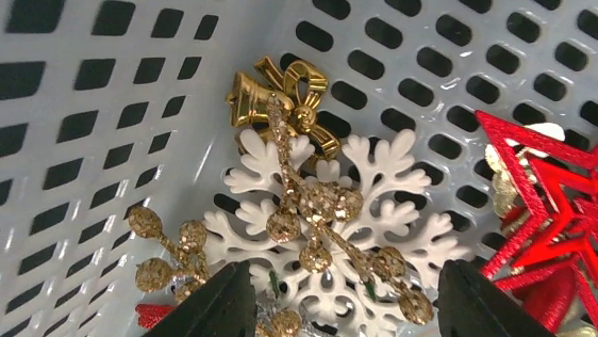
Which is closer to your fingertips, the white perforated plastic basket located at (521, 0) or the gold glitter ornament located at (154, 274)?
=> gold glitter ornament
